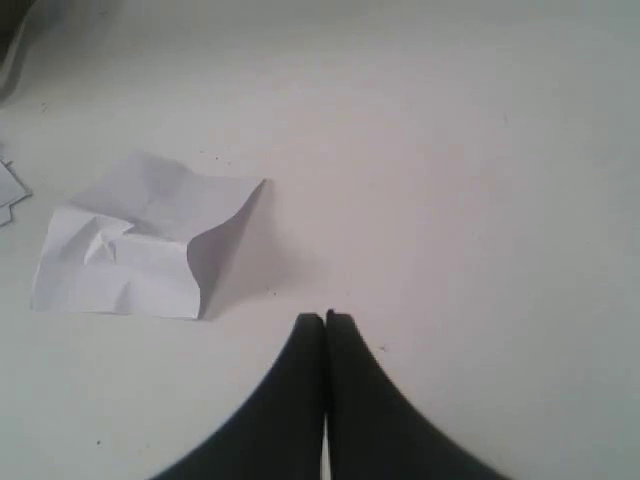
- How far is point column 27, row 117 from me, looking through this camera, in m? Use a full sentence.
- The camera is separated from point column 27, row 117 by 0.44 metres.
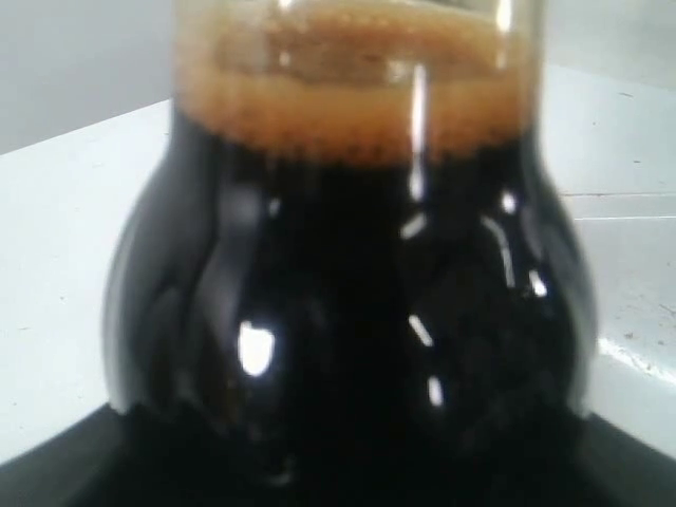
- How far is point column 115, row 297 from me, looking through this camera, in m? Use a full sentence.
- The camera is separated from point column 115, row 297 by 0.30 metres.
